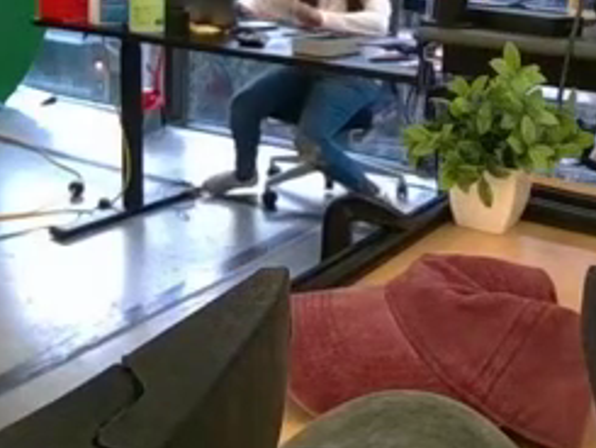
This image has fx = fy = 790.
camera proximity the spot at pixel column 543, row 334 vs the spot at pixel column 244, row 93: the spot at pixel column 543, row 334
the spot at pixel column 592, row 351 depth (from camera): 0.3 feet
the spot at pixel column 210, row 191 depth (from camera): 11.4 feet
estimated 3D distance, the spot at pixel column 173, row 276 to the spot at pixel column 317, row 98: 2.8 feet
